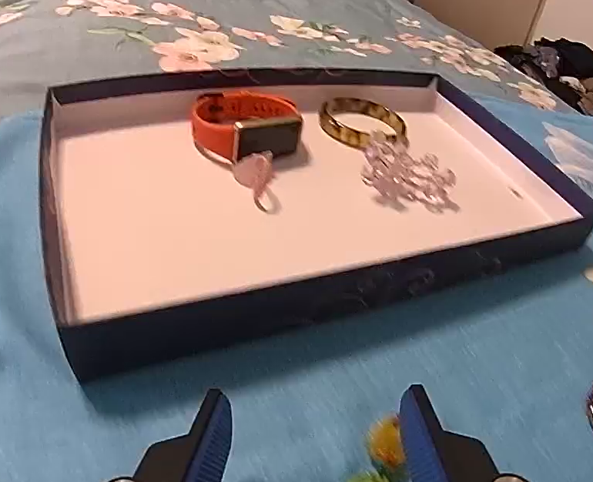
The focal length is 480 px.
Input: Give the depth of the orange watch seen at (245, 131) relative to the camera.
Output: 24.7 centimetres
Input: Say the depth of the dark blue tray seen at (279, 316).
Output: 17.2 centimetres
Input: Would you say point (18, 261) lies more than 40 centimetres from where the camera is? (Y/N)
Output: N
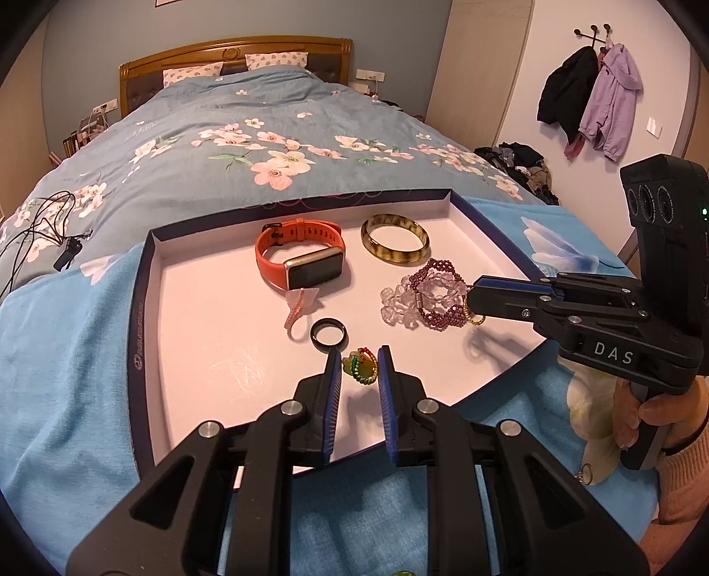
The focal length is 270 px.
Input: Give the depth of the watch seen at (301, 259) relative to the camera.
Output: 16.9 centimetres
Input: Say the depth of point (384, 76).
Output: 182.6 centimetres
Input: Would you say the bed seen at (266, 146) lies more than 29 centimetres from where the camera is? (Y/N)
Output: Y
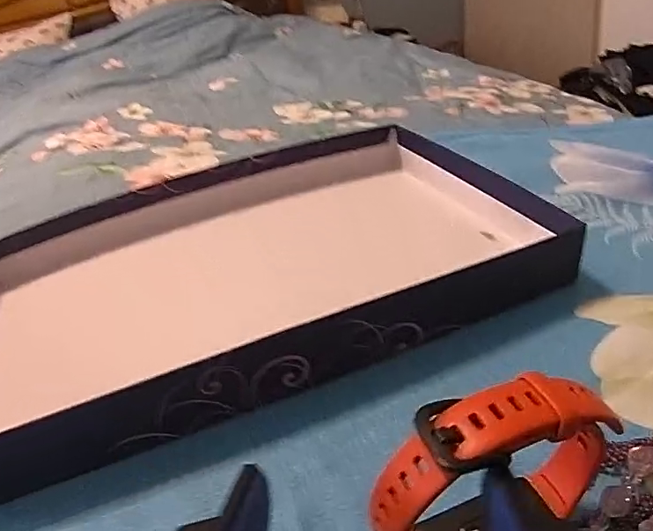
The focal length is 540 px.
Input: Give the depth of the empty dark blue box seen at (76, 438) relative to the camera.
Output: 16.9 centimetres
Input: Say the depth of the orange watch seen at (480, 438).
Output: 10.6 centimetres
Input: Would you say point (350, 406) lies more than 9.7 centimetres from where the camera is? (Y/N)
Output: Y
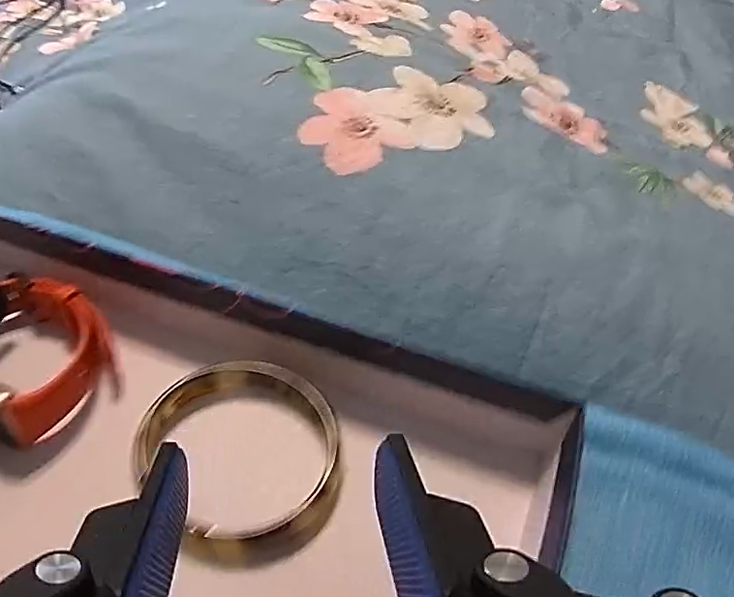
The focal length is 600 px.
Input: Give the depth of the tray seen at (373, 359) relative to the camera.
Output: 17.6 centimetres
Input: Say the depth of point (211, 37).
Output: 45.9 centimetres
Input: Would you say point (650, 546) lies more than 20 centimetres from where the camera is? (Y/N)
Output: N
